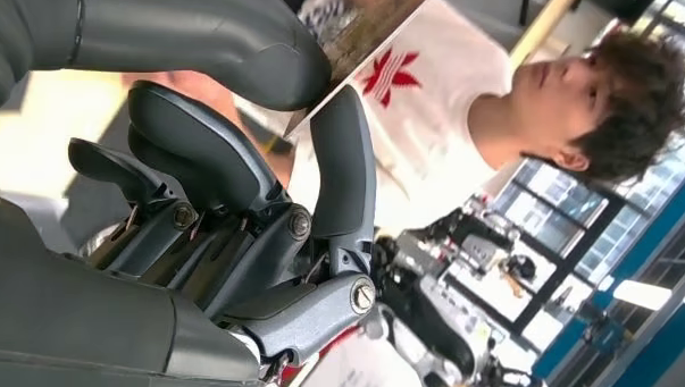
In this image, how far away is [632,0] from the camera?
9.060ft

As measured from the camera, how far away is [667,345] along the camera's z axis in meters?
3.906

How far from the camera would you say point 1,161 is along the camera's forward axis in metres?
0.514

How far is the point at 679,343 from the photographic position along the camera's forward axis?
3.893m

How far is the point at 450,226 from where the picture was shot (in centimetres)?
462.1
